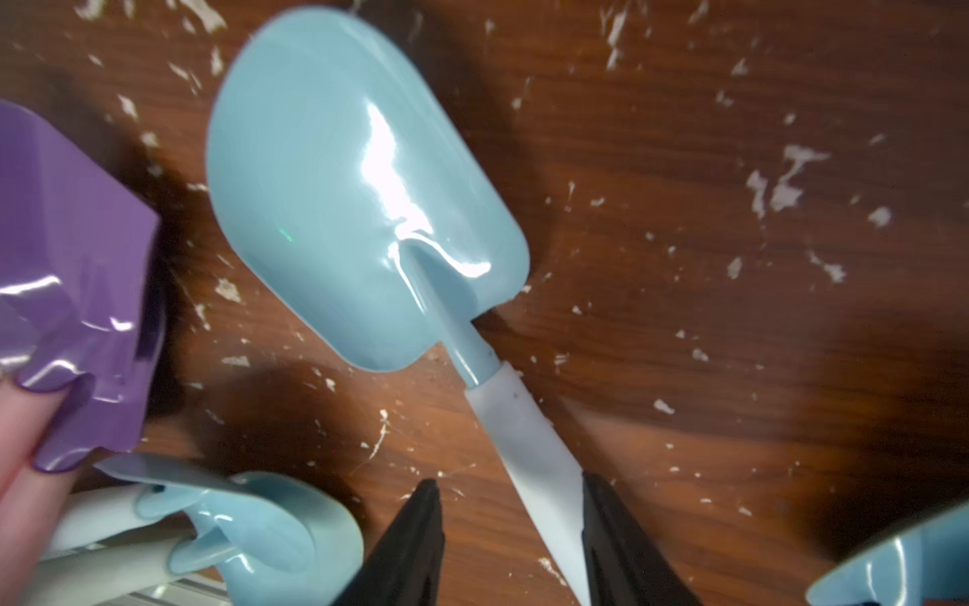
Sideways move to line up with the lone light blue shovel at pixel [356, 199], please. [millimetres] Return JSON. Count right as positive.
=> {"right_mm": -46}
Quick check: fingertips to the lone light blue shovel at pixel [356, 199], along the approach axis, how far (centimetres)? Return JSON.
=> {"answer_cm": 4.5}
